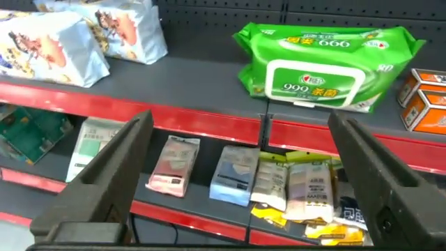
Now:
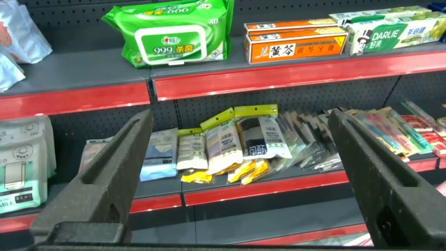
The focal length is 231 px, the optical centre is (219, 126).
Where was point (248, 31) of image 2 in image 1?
[420, 82]
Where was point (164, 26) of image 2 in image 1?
[310, 61]
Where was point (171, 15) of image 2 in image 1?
[325, 49]
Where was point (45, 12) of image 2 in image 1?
[169, 9]
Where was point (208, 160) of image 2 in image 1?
[287, 200]
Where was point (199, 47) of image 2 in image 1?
[346, 94]
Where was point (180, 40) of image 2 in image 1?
[324, 81]
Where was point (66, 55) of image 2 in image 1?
[178, 60]
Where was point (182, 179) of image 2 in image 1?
[252, 211]
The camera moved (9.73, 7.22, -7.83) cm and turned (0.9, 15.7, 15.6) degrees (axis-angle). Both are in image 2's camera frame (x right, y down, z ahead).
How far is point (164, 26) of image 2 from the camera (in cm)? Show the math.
Same point in image 1: (310, 61)
Lens distortion: small
Corrected for the turn = (310, 61) rotated by (-0.9, -15.7, -15.6) degrees = (224, 56)
Shift in x = 224 - 164 = 60 px
Pixels from centre = 224 - 219 = 5 px
Depth = (focal length * move right - pixels from centre * move ahead) / shift = (231 * 9.73 - 5 * (-7.83)) / 60 = (2247.63 - (-39.15)) / 60 = 2286.78 / 60 = 38.1 cm
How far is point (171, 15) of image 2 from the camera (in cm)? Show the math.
Same point in image 1: (325, 49)
Lens distortion: small
Corrected for the turn = (325, 49) rotated by (-0.9, -15.7, -15.6) degrees = (234, 43)
Shift in x = 234 - 171 = 63 px
Pixels from centre = 234 - 219 = 15 px
Depth = (focal length * move right - pixels from centre * move ahead) / shift = (231 * 9.73 - 15 * (-7.83)) / 63 = (2247.63 - (-117.45)) / 63 = 2365.08 / 63 = 37.5 cm
